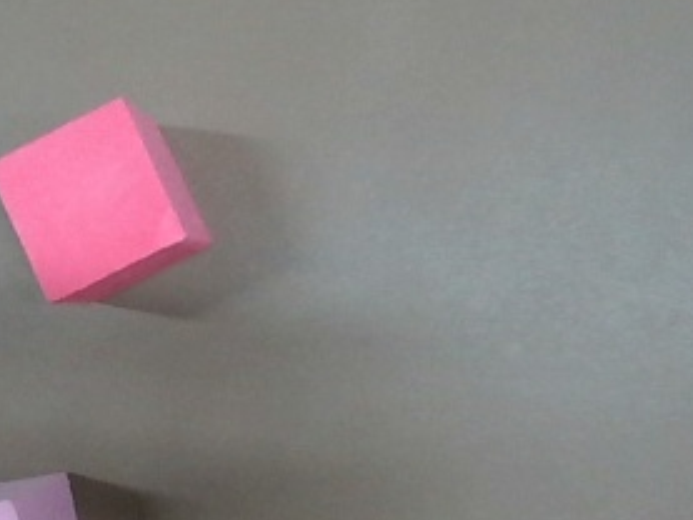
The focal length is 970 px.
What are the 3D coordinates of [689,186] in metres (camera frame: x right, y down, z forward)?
(0.146, -0.031, 0.416)

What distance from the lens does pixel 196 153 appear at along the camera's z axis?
0.427 m

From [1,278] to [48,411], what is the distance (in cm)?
6.3

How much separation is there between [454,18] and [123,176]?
0.160 m

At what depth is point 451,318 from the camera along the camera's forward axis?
0.418 meters

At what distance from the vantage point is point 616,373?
41.3 centimetres

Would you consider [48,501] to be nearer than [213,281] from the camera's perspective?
Yes

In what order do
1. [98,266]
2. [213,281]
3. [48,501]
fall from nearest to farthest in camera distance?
1. [98,266]
2. [48,501]
3. [213,281]

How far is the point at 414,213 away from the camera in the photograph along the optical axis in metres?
0.421

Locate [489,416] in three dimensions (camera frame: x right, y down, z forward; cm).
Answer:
(6.1, 6.8, 41.5)

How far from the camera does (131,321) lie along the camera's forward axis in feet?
1.393

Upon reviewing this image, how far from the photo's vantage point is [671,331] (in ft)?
1.355

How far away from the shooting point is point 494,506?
413mm

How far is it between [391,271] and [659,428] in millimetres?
133

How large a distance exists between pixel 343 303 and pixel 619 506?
0.146m

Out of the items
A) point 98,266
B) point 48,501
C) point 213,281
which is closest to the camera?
point 98,266

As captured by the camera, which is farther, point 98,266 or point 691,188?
point 691,188

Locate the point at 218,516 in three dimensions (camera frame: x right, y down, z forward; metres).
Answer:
(-0.056, 0.112, 0.418)

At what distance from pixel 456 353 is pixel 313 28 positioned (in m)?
0.154

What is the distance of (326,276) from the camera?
42.1 centimetres

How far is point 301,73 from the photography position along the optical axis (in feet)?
1.399

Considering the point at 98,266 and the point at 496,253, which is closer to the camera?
the point at 98,266

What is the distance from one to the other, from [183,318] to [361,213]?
9.0 cm
